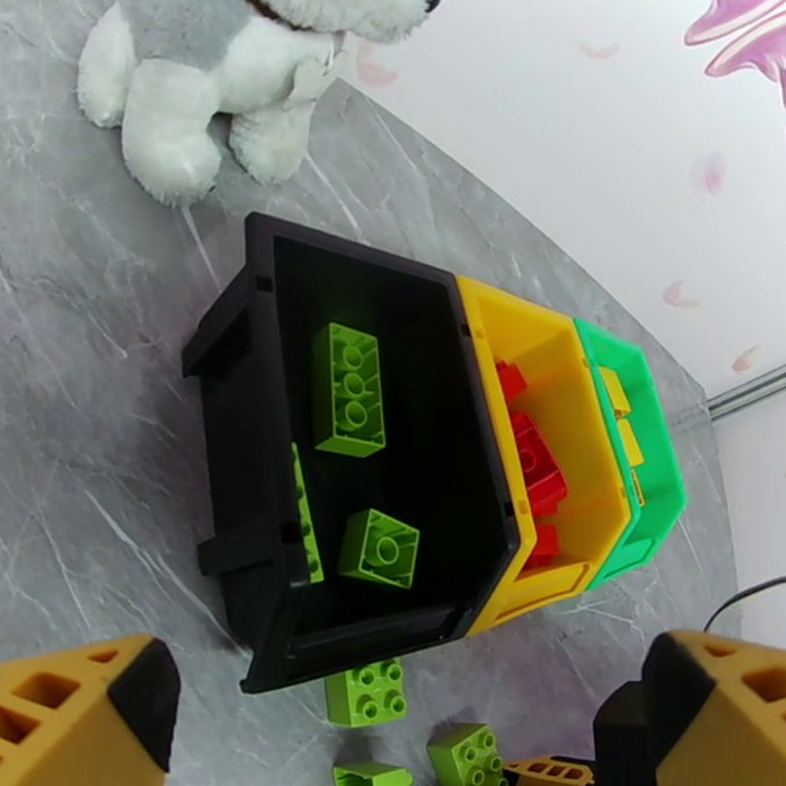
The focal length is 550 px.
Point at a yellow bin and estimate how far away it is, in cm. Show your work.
Location: (518, 332)
Edges: (541, 307), (551, 601)
Span in pixels = √((551 - 541)² + (601 - 307)²) = 294 px
Physical span ≈ 18.2 cm
Distance from the camera = focal length × physical span / span in pixels = 550 × 18.2 / 294 = 34.0 cm
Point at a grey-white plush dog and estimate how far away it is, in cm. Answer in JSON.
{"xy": [172, 58], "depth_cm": 20.3}
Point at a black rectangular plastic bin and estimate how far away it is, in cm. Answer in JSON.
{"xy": [437, 476], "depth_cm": 26.8}
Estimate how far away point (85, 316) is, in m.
0.217
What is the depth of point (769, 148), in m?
0.449
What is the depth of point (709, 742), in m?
0.063
